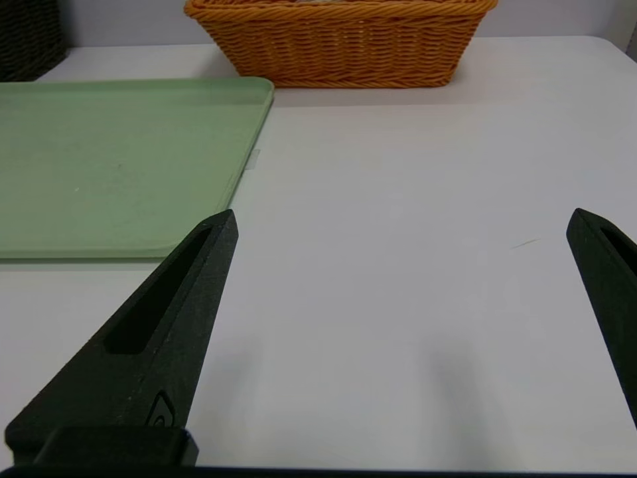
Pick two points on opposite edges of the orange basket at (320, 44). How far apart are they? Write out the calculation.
Real span ≈ 24.3 cm
Edges: (217, 43), (467, 43)
Apparent span = 467 - 217 = 250 px
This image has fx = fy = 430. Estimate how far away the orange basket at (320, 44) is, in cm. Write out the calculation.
Distance from the camera = focal length * real span / apparent span = 430 * 24.3 / 250 = 41.8 cm
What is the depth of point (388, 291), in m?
0.25
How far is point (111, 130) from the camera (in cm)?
40.2
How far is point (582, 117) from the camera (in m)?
0.40
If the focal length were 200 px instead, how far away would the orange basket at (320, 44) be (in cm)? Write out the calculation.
Distance from the camera = focal length * real span / apparent span = 200 * 24.3 / 250 = 19.4 cm
